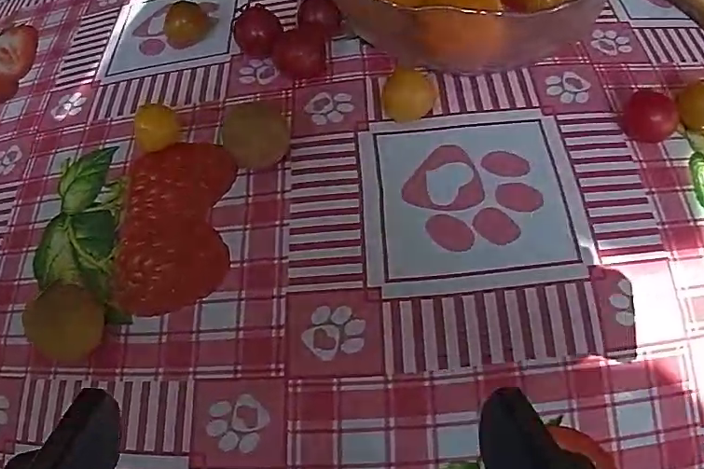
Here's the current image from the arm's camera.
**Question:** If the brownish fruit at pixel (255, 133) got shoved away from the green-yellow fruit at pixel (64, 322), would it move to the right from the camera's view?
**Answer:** yes

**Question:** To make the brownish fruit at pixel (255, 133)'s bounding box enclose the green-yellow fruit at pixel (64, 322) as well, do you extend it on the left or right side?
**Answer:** left

